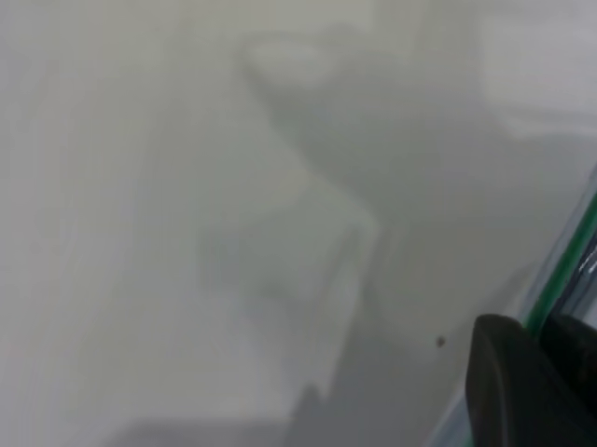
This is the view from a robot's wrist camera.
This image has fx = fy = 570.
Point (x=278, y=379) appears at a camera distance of 254 mm.
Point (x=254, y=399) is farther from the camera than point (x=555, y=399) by 159 mm.
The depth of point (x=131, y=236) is 267 mm.
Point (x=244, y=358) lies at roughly 256 mm from the camera.
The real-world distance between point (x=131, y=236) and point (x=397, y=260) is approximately 127 mm.
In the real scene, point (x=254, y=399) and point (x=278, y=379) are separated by 13 mm, point to point.
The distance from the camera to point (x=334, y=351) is 262 mm.
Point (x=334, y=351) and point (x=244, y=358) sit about 41 mm from each other.
